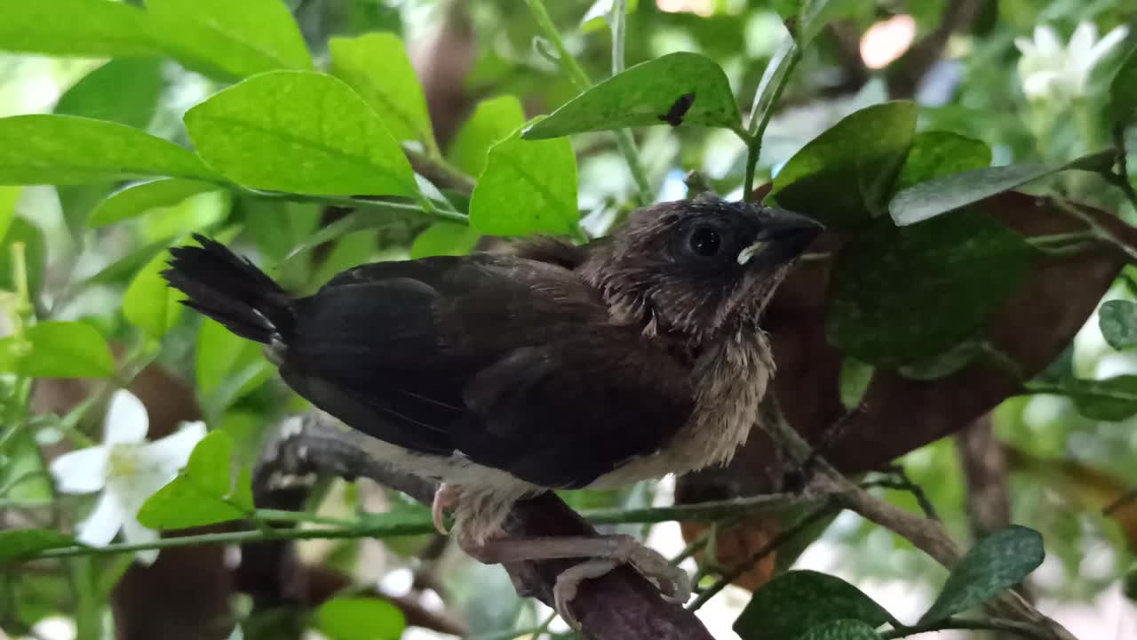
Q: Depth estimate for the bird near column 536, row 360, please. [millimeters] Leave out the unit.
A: 140
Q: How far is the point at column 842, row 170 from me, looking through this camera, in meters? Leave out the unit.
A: 0.14
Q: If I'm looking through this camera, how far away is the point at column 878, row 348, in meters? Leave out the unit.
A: 0.15
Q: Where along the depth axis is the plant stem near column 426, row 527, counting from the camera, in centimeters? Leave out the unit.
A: 15
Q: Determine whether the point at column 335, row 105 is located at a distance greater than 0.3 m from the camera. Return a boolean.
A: false
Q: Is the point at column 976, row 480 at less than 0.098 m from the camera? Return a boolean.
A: false
